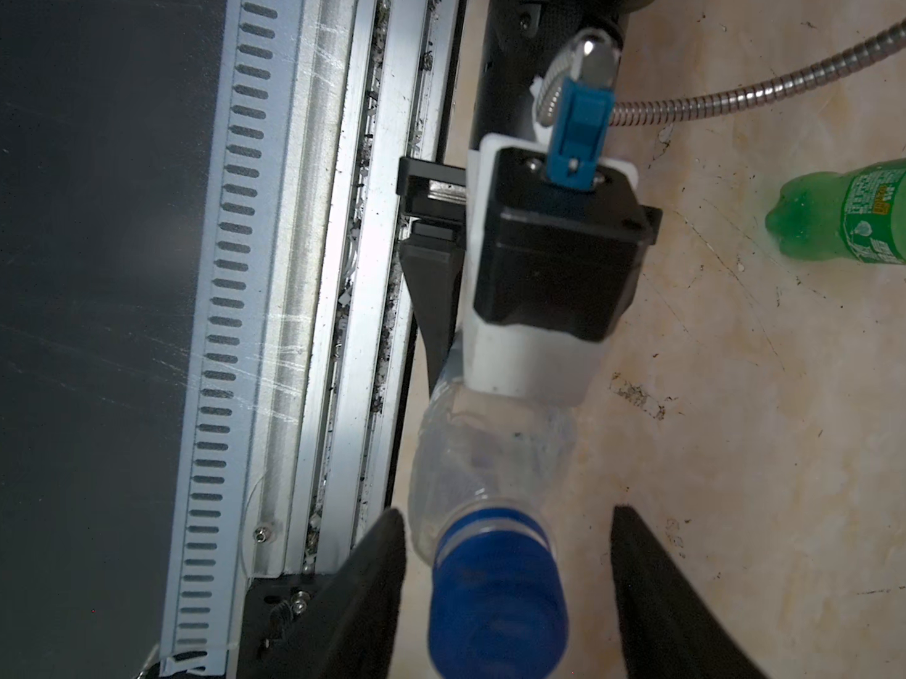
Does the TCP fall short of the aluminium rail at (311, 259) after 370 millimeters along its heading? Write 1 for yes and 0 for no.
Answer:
0
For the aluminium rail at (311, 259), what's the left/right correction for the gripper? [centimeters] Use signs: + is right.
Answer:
-13.0
